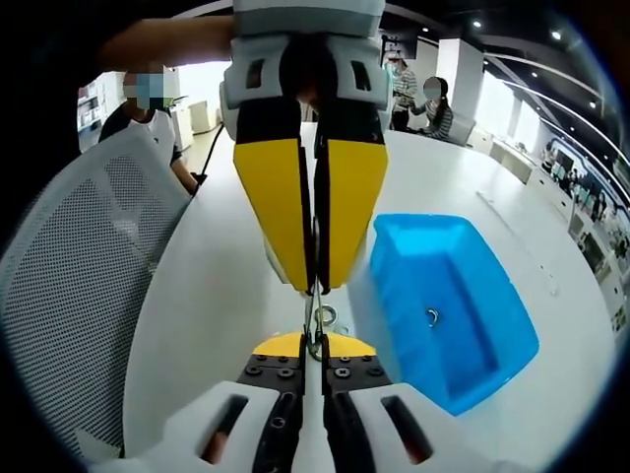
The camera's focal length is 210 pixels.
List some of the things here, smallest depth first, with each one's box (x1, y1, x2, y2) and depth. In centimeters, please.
- blue plastic bin: [370, 214, 539, 415], 15.2 cm
- metal ring: [315, 304, 338, 327], 15.9 cm
- gray mesh chair: [445, 111, 475, 147], 154.9 cm

